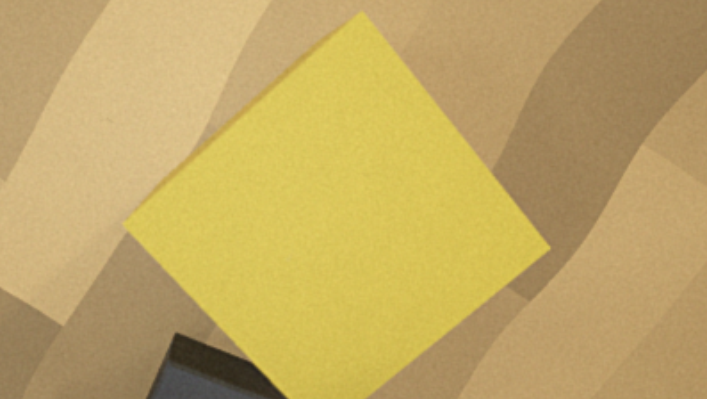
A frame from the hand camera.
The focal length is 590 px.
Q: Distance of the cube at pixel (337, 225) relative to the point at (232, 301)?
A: I get 2.0 cm.
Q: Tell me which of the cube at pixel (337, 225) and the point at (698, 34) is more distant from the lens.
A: The point at (698, 34), I'd say.
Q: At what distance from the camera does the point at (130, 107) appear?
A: 12.7 cm.
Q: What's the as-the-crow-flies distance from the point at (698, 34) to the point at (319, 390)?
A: Roughly 12.0 cm.
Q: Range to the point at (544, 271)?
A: Roughly 15.3 cm.
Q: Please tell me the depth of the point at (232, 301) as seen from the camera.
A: It's roughly 9.1 cm from the lens.
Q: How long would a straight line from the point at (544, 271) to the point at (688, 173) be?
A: Looks like 4.1 cm.
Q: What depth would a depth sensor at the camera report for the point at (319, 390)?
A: About 9.6 cm.
